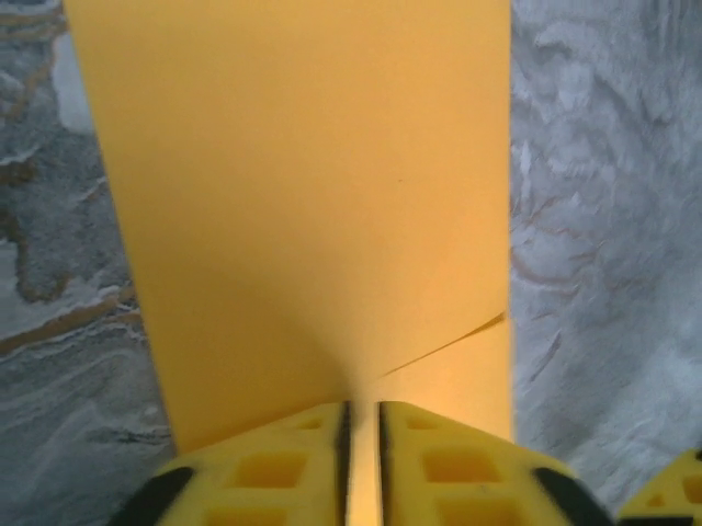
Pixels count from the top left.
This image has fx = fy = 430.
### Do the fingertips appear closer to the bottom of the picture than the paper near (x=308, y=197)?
Yes.

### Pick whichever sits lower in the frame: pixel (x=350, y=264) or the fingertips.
In the frame, the fingertips appear lower than pixel (x=350, y=264).

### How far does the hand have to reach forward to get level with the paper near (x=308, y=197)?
Around 0.010 metres to go.

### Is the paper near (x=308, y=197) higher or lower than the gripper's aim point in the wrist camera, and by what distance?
About 0.048 metres up.

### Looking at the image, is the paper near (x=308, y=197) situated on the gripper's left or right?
For the paper near (x=308, y=197), it's left.

